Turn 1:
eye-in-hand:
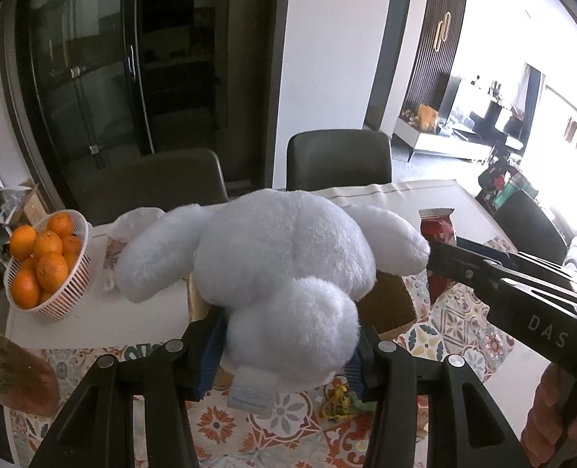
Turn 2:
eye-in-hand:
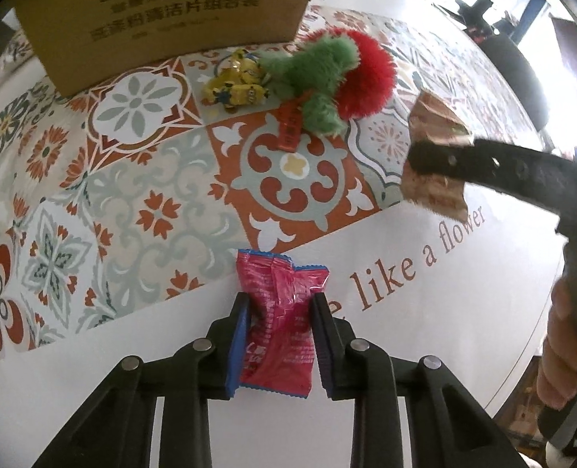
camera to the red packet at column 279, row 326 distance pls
about 11.2cm
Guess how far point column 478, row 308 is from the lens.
about 17.4cm
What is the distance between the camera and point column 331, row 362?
about 7.3cm
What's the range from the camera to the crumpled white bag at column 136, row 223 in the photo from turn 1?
about 35.2cm
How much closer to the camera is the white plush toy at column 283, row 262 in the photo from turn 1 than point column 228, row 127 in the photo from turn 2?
7.0cm
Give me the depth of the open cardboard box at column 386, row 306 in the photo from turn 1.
about 28.8cm
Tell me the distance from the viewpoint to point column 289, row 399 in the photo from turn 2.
about 12.6cm
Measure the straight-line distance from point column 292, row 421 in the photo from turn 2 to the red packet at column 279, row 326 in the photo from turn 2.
about 7.6cm
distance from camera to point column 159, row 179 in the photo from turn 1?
about 47.5cm
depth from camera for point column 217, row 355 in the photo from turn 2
about 7.4cm
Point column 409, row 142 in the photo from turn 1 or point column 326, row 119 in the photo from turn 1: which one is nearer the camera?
point column 326, row 119 in the photo from turn 1
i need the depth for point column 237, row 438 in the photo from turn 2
about 11.2cm
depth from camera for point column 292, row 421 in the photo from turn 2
about 12.3cm
